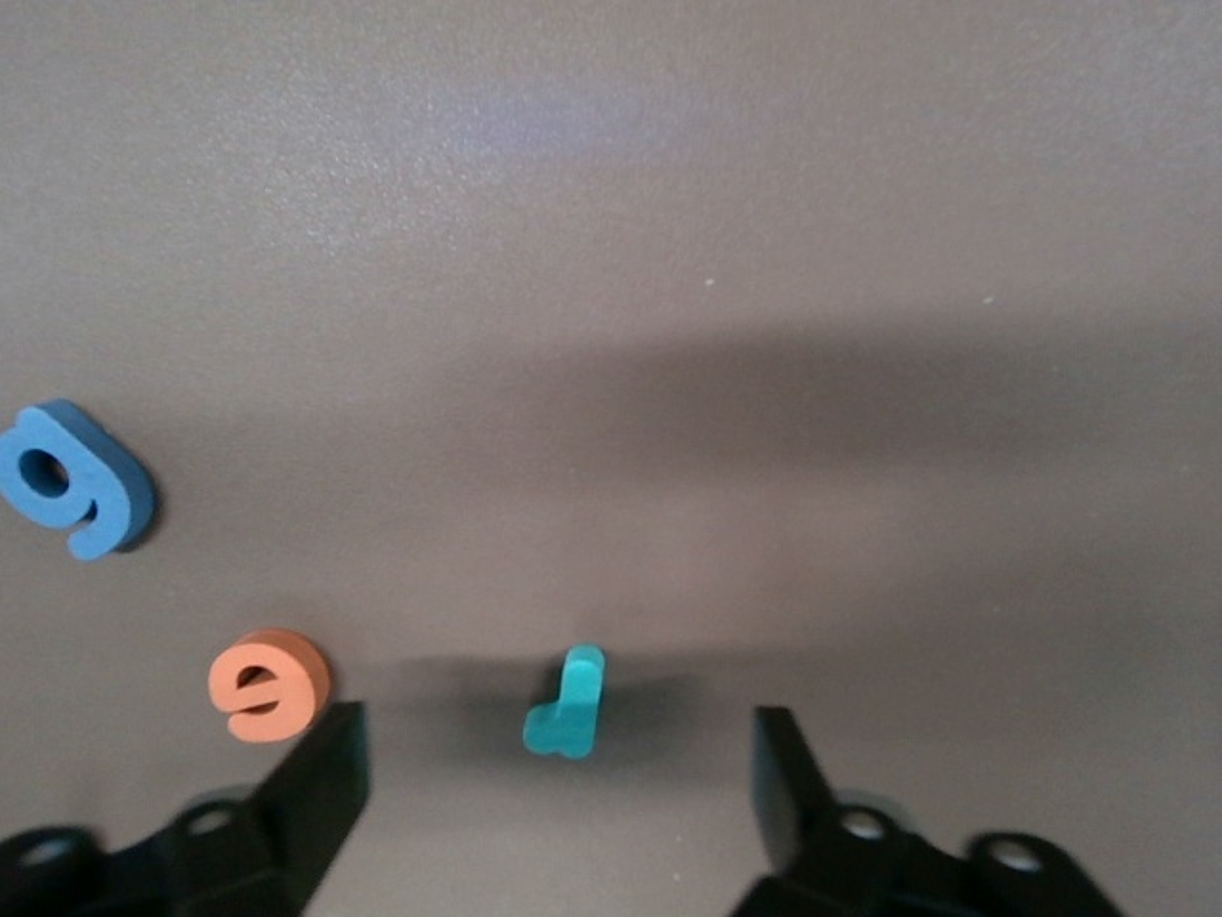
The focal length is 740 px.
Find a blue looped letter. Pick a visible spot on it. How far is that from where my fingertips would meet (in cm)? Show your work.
Where the fingertips would meet: at (566, 730), depth ≈ 16.4 cm
Blue looped letter: at (79, 478), depth ≈ 15.9 cm
Forward = object depth − fingertip depth = 15.9 − 16.4 = -0.5 cm
Right of the fingertips ≈ -10.6 cm
Down from the fingertips ≈ -5.6 cm
Straight-line distance = √(forward² + right² + down²) = √((-0.5)² + (-10.6)² + (-5.6)²) = 12.0 cm
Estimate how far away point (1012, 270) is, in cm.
14.6
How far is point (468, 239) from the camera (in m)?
0.15
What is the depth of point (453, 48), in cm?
14.2
